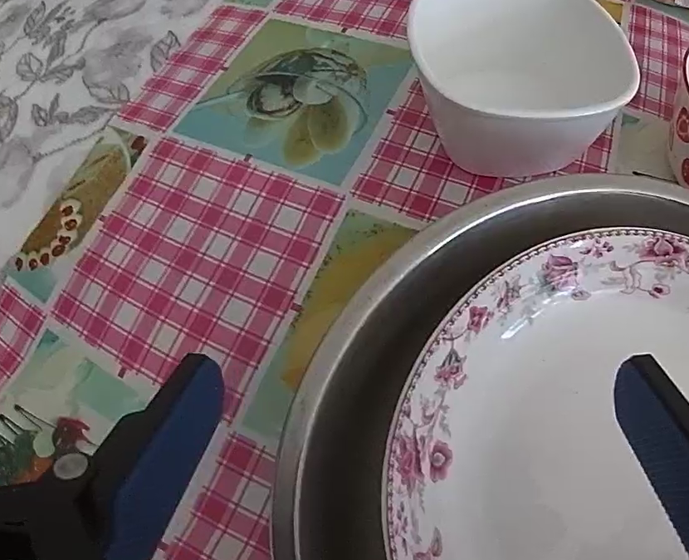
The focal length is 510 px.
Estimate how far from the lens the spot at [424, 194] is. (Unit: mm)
Roughly 249 millimetres.
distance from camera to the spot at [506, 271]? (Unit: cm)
Roughly 16 centimetres.
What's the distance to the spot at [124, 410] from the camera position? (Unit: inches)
Roughly 9 inches.
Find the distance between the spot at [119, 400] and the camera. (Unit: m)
Roughly 0.22 metres.
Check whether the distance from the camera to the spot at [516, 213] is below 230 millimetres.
Yes.
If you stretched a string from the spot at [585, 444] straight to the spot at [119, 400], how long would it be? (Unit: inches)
Roughly 8 inches.
